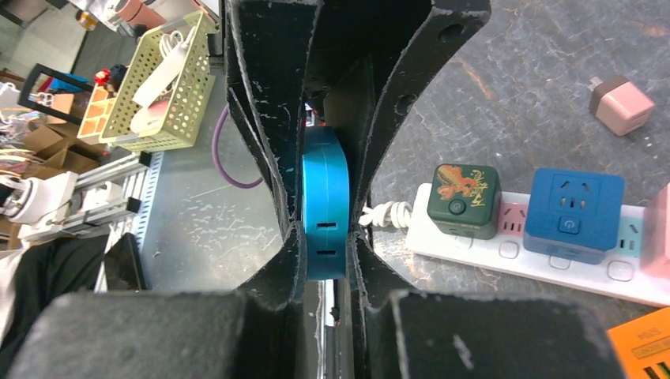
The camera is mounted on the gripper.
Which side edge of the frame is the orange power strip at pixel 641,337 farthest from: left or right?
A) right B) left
B
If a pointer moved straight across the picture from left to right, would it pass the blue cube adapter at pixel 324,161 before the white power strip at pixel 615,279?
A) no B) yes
B
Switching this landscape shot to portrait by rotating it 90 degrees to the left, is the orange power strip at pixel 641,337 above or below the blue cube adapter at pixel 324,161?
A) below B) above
B
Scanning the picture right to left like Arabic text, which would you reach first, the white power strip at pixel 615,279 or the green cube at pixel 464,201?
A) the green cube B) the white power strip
B
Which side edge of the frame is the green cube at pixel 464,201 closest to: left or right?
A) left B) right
B
